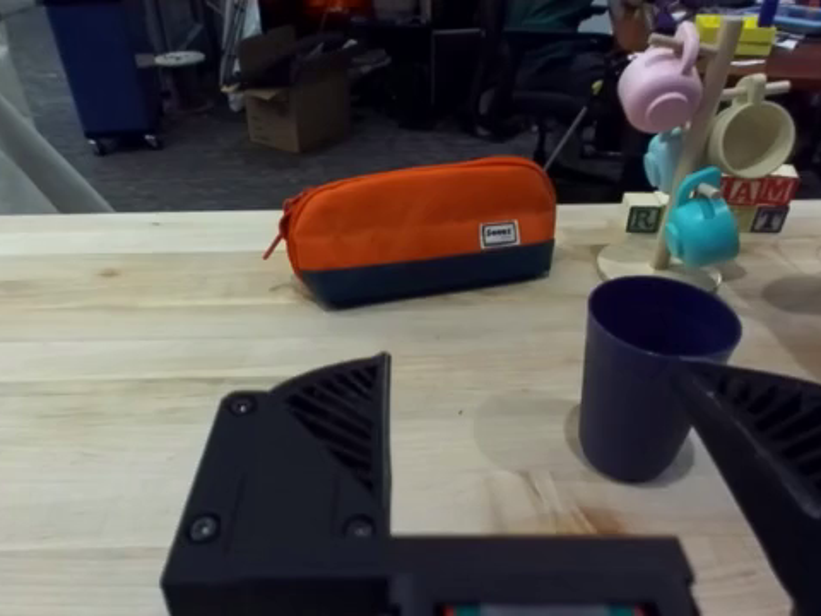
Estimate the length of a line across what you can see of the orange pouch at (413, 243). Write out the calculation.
Real span ≈ 10.4 cm
Edges: (403, 169), (421, 295)
Span in pixels = √((421 − 403)² + (295 − 169)²) = 127 px
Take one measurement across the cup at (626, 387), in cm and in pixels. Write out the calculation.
Real span ≈ 11.6 cm
Edges: (587, 459), (683, 283)
Span in pixels = √((683 − 587)² + (459 − 283)²) = 200 px
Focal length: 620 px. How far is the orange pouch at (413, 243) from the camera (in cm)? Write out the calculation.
Distance = focal length × real span ÷ span in pixels = 620 × 10.4 ÷ 127 = 50.8 cm
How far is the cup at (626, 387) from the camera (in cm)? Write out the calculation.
Distance = focal length × real span ÷ span in pixels = 620 × 11.6 ÷ 200 = 36.0 cm
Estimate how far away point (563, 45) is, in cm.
279.4
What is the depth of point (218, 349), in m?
0.48
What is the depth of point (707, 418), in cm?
16.2
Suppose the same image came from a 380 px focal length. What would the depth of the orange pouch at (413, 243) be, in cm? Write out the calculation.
Distance = focal length × real span ÷ span in pixels = 380 × 10.4 ÷ 127 = 31.1 cm
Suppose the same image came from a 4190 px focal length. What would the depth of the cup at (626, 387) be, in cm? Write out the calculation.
Distance = focal length × real span ÷ span in pixels = 4190 × 11.6 ÷ 200 = 243.0 cm
